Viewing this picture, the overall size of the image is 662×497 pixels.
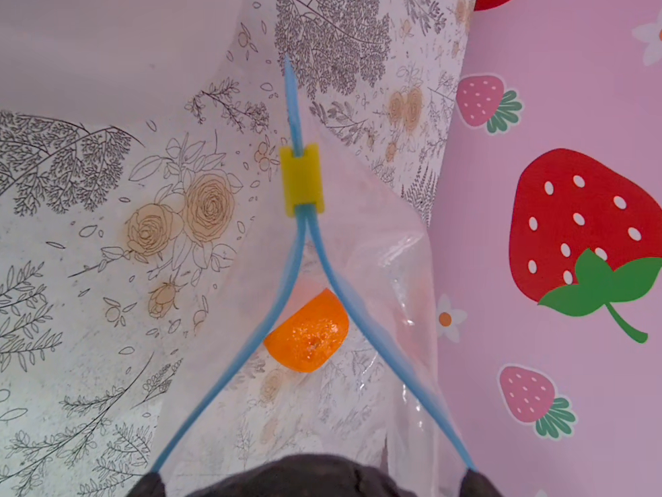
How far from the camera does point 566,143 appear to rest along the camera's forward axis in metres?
0.560

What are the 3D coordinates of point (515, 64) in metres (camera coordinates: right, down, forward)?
(0.238, -0.224, 0.591)

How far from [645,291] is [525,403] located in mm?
189

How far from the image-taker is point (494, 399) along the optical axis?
61.0 cm

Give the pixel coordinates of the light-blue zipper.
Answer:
(248, 353)

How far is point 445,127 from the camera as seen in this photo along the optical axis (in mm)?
561

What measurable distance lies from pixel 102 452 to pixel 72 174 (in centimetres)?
14.2

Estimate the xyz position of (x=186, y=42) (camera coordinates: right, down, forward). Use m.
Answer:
(-0.036, -0.047, 0.109)

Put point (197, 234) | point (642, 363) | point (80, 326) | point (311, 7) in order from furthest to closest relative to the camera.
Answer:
point (642, 363) → point (311, 7) → point (197, 234) → point (80, 326)

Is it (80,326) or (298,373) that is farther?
(298,373)

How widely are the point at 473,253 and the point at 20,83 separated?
59.6cm

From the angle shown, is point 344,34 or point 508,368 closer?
point 344,34

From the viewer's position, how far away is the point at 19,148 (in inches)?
6.89

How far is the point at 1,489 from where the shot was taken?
200 mm

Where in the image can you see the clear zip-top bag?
(393,263)

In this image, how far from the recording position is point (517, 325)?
1.946 ft

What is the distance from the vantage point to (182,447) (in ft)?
0.964

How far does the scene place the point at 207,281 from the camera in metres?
0.277

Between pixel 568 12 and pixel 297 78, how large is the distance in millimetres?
434
